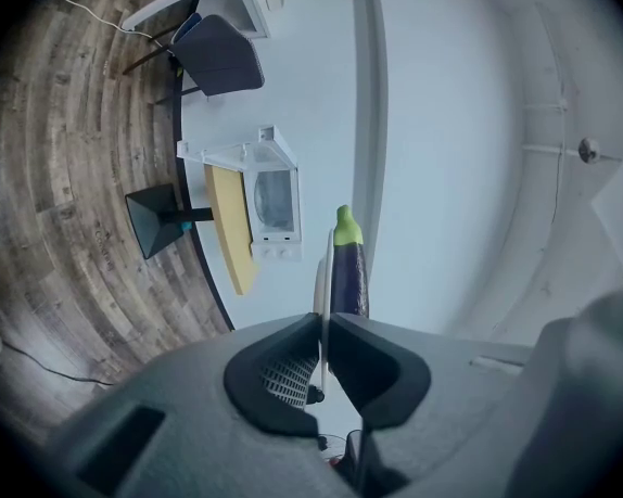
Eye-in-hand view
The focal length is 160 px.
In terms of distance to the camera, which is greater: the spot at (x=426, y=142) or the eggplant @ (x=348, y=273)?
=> The spot at (x=426, y=142).
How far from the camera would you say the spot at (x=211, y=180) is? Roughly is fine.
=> 475 millimeters.
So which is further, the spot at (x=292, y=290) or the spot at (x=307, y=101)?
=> The spot at (x=292, y=290).
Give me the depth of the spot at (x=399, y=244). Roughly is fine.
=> 1126 millimeters.
